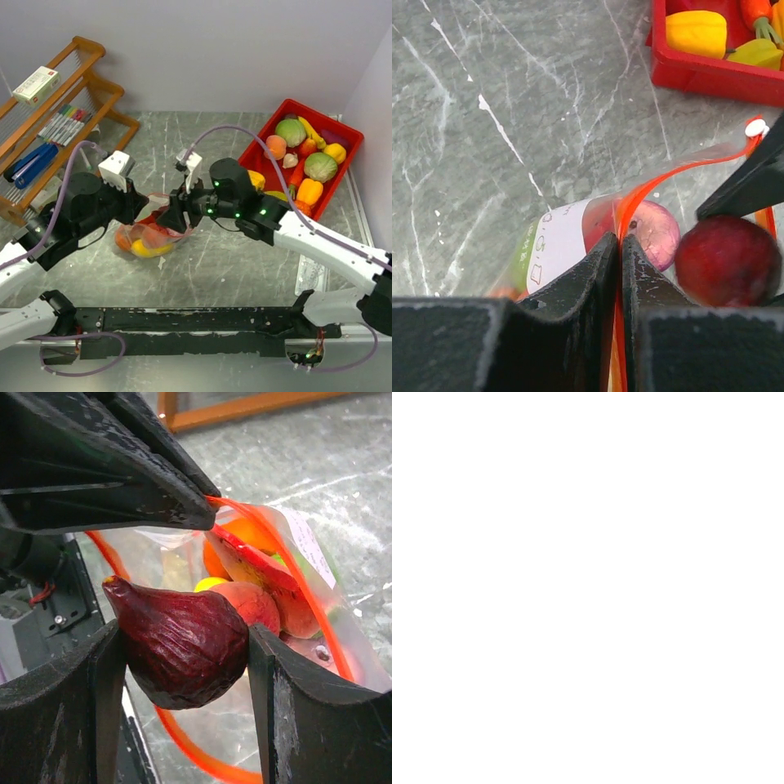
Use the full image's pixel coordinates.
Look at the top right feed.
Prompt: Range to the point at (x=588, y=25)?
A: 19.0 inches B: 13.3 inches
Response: A

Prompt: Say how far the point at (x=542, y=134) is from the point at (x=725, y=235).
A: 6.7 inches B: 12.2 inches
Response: B

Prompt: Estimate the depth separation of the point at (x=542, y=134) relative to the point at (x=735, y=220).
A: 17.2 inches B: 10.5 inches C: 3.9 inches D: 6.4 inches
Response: B

